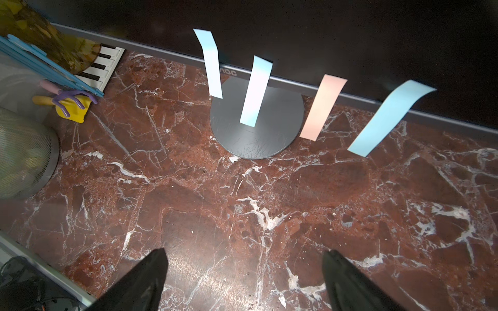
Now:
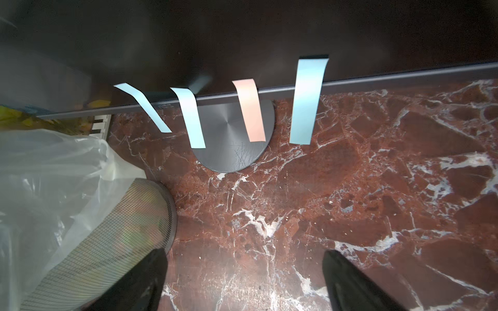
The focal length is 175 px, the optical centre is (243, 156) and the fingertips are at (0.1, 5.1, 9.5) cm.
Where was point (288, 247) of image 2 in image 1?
[285, 244]
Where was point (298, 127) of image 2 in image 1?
[363, 140]
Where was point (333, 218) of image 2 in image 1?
[332, 228]
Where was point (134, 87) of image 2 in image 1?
[213, 40]
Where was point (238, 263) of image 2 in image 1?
[231, 246]
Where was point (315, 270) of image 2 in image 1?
[305, 270]
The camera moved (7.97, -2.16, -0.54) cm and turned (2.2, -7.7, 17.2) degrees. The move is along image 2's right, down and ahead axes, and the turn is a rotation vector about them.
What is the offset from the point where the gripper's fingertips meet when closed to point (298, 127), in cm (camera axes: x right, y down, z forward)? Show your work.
In image 1: (363, 140)
Lens distortion: small
Corrected for the turn = (363, 140) rotated by (-2.2, 7.7, -17.2) degrees = (389, 103)
Disparity in x = 389 - 298 = 91 px
Pixels from centre = 389 - 243 = 146 px
Depth = (focal length * move right - pixels from centre * move ahead) / disparity = (175 * 7.97 - 146 * (-0.54)) / 91 = (1394.75 - (-78.84)) / 91 = 1473.59 / 91 = 16.2 cm
Right of the camera: about 5.1 cm
Down from the camera: about -2.5 cm
Offset = (right, down, depth) - fingertips = (5.1, -2.5, 16.2) - (0.1, 5.1, 9.5) = (5.0, -7.6, 6.7) cm
Between the fingers? no
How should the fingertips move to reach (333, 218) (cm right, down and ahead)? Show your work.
In image 1: (332, 228)
Lens distortion: small
Corrected for the turn = (332, 228) rotated by (-2.2, 7.7, -17.2) degrees = (386, 206)
Disparity in x = 386 - 333 = 53 px
Pixels from centre = 386 - 243 = 143 px
Depth = (focal length * move right - pixels from centre * move ahead) / disparity = (175 * 7.97 - 143 * (-0.54)) / 53 = (1394.75 - (-77.22)) / 53 = 1471.97 / 53 = 27.8 cm
Right of the camera: about 14.4 cm
Down from the camera: about 9.2 cm
Offset = (right, down, depth) - fingertips = (14.4, 9.2, 27.8) - (0.1, 5.1, 9.5) = (14.3, 4.1, 18.3) cm
Between the fingers? no
